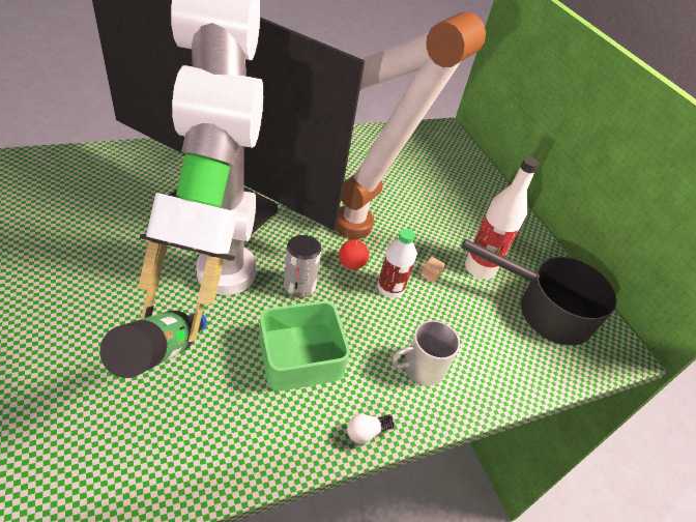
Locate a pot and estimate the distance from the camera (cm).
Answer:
(564,290), 118.9 cm

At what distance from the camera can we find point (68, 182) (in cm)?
120.5

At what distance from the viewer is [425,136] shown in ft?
5.123

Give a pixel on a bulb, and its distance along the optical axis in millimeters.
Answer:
(368, 427), 849 millimeters

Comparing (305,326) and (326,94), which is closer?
(326,94)

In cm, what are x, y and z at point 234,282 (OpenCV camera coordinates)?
(-22.1, 4.1, 103.0)

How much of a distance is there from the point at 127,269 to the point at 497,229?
0.754 metres

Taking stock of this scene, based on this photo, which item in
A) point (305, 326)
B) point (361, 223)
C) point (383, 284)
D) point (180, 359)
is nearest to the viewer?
point (180, 359)

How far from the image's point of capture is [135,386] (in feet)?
2.922

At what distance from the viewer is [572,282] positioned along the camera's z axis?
1166 mm

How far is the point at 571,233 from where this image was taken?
50.61 inches

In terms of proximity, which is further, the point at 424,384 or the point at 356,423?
the point at 424,384

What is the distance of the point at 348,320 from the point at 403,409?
0.212 meters

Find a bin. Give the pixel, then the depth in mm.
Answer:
[302,345], 989 mm

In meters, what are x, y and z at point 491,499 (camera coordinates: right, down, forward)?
(0.496, 0.826, 1.793)

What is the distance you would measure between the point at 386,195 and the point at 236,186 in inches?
21.04

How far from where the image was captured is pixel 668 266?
3.436 ft

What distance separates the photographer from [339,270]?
1.137 m

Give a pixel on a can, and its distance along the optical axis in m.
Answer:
(301, 265), 0.996 m

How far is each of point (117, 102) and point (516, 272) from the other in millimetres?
945

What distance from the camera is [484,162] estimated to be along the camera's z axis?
1513 millimetres
